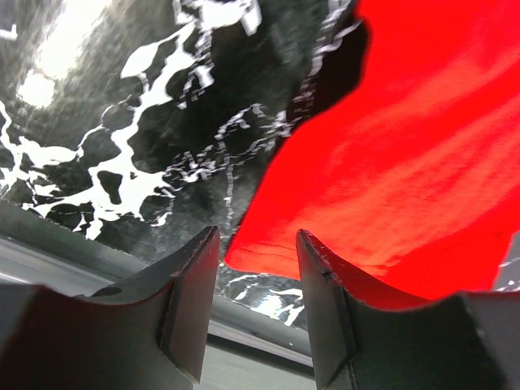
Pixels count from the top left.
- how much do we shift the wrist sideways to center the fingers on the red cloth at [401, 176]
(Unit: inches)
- It's 2.9 in right.
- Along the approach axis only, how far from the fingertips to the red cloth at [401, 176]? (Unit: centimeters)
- 3.1 cm along the approach axis.
